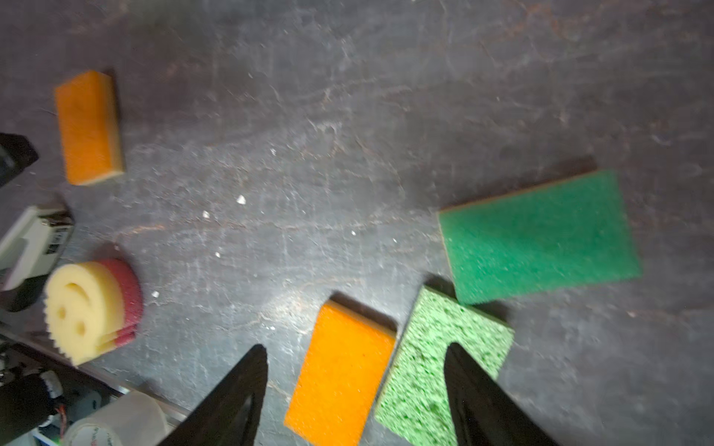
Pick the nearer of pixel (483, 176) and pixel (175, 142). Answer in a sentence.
That's pixel (483, 176).
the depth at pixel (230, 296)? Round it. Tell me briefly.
Maybe 0.27 meters.
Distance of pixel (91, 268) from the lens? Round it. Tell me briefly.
Somewhere near 0.28 meters.
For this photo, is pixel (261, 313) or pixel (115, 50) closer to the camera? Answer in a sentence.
That's pixel (261, 313).
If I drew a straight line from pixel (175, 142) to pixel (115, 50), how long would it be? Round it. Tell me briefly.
Just about 0.15 meters.
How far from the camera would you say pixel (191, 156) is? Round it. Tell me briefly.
0.28 meters or so.
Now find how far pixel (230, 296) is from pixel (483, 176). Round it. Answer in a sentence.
It comes to 0.27 meters.
